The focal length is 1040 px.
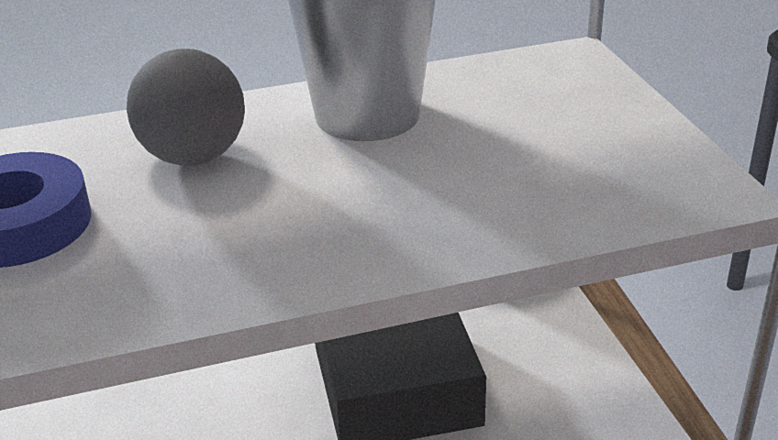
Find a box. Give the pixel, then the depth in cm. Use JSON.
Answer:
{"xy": [404, 380], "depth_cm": 59.1}

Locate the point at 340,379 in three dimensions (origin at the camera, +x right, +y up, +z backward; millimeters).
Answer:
(-28, -91, -594)

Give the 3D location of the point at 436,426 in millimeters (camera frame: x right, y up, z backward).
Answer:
(28, -121, -607)

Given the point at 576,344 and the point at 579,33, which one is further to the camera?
the point at 579,33

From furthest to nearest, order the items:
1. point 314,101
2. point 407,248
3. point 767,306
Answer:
point 314,101, point 767,306, point 407,248

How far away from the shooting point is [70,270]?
0.446 m

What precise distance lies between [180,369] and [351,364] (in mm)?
202

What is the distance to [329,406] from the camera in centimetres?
63.2

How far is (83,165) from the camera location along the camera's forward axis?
51.9 cm

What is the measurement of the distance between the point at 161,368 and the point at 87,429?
243mm

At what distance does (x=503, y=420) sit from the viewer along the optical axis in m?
0.620

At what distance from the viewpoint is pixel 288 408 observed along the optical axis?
63.4 cm

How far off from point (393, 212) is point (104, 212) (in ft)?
0.443

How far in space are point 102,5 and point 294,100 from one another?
8.253 feet

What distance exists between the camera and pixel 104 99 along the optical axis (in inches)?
95.82

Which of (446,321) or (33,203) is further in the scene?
(446,321)

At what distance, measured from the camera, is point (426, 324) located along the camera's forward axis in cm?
63.1

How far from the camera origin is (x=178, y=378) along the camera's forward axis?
65.9 cm
